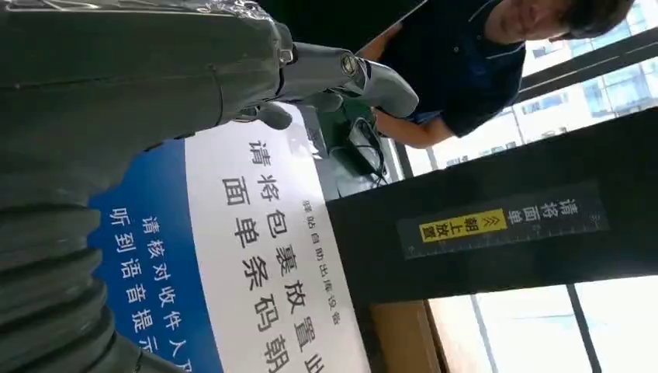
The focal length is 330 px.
Tell me the distance from the viewpoint to the spot at pixel (112, 294). Tell me briefly.
Around 21.7 centimetres.
How far are the spot at pixel (112, 294) and the spot at pixel (178, 358) from each other? Tell me briefly.
Roughly 6.6 centimetres in a straight line.
From where this photo was taken, how far away is the spot at pixel (178, 358)? Tell me briefly.
Close to 23.9 centimetres.
